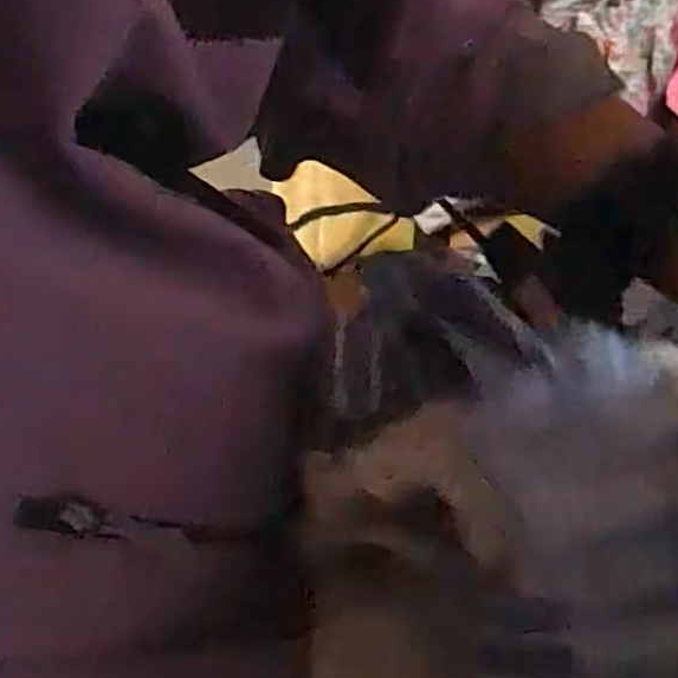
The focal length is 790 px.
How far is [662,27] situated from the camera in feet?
1.792

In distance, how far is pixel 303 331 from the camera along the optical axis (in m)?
0.242

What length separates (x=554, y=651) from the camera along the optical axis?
20.8 cm

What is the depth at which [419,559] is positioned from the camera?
0.223 meters

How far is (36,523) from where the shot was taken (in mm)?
176
